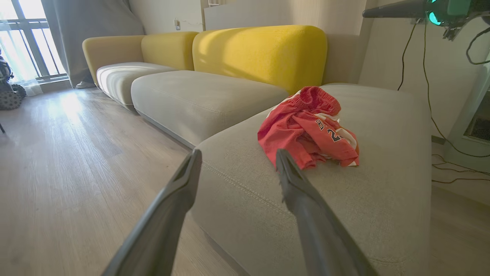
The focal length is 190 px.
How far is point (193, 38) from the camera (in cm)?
172.8
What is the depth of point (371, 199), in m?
0.325
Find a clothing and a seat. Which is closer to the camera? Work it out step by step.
Clothing: pixel (306, 126), depth ≈ 37.6 cm
Seat: pixel (382, 191), depth ≈ 33.8 cm
Comparison: 33.8 < 37.6
Answer: seat
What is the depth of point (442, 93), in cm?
98.2
